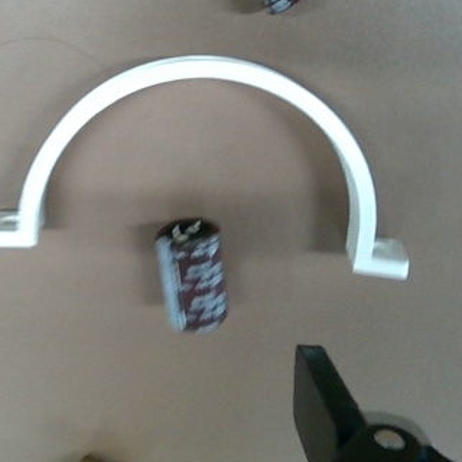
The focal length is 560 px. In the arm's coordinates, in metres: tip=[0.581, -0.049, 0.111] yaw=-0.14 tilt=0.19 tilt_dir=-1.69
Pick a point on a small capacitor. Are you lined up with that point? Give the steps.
Small capacitor: at (192, 273)
Spot straight below the gripper: (143, 224)
Error right in the picture ≈ 0.023 m
Error up in the picture ≈ -0.013 m
Picture right, in the arm's axes = (cos(yaw), sin(yaw)) = (cos(-0.14), sin(-0.14)) = (0.990, -0.140)
Picture up, in the arm's axes = (-sin(yaw), cos(yaw)) = (0.140, 0.990)
Move = error right · picture right + error up · picture up = 0.023 · (0.990, -0.140) + (-0.013) · (0.140, 0.990) = (0.021, -0.016) m
New position = tip + move = (0.581, -0.049) + (0.021, -0.016) = (0.602, -0.065) m
Length of the move = √(0.021² + (-0.016)²) = 0.026 m
Lined up (within 0.02 m)? 0.026 ≥ 0.02, so no
